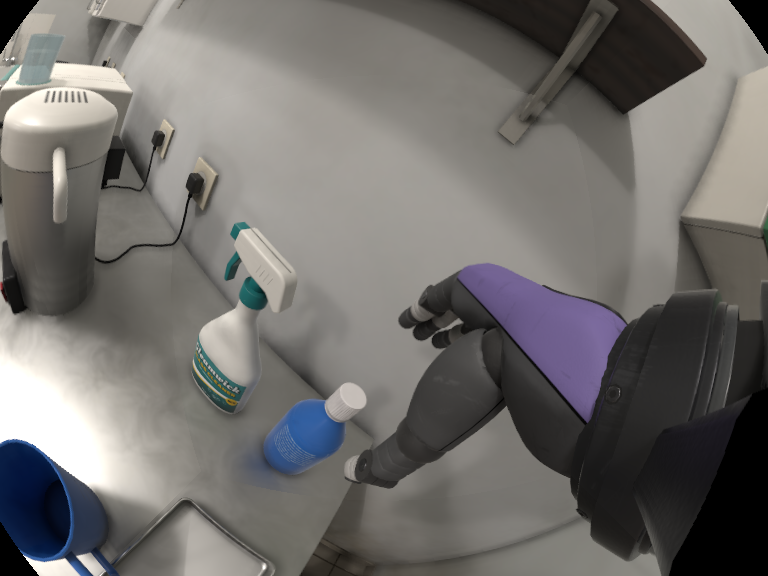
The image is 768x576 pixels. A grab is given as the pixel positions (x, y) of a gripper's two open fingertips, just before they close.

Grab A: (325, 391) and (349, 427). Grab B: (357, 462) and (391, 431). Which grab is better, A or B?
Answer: A

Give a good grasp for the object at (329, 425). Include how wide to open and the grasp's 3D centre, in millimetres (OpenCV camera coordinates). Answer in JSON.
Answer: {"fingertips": [[315, 387], [350, 437]], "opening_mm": 67, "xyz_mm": [-55, 134, 267]}

